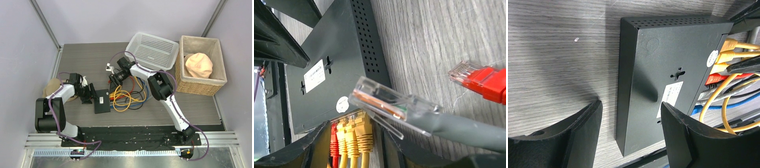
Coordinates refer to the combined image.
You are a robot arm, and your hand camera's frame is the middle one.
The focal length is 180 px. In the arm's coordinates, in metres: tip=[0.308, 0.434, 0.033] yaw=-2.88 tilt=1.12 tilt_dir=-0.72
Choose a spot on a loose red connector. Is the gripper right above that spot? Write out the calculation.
Loose red connector: pixel (483, 84)
Going straight down, the gripper lands at: (354, 126)
Offset right in the image ≈ 0.089 m
Offset up in the image ≈ 0.030 m
Image right, in the arm's axes = (cos(yaw), sin(yaw)) = (cos(-2.88), sin(-2.88)) = (-0.966, -0.259)
Image up, in the arm's axes = (-sin(yaw), cos(yaw)) = (0.259, -0.966)
Move = offset right × image right + offset up × image up = 0.089 × (-0.966, -0.259) + 0.030 × (0.259, -0.966) = (-0.078, -0.052) m
Goal = tip + move = (0.308, 0.434) + (-0.078, -0.052) = (0.230, 0.382) m
Length of the move = √((-0.078)² + (-0.052)²) = 0.094 m
Lined up (within 0.02 m)? 0.094 ≥ 0.02, so no
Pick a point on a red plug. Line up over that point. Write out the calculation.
Red plug: pixel (334, 143)
Going straight down, the gripper lands at: (354, 126)
Offset right in the image ≈ -0.028 m
Offset up in the image ≈ -0.020 m
Image right, in the arm's axes = (cos(yaw), sin(yaw)) = (cos(-2.88), sin(-2.88)) = (-0.966, -0.259)
Image up, in the arm's axes = (-sin(yaw), cos(yaw)) = (0.259, -0.966)
Move = offset right × image right + offset up × image up = -0.028 × (-0.966, -0.259) + (-0.020) × (0.259, -0.966) = (0.022, 0.027) m
Goal = tip + move = (0.308, 0.434) + (0.022, 0.027) = (0.330, 0.461) m
Length of the move = √(0.022² + 0.027²) = 0.035 m
Lined up already (within 0.02 m)? 0.035 ≥ 0.02, so no
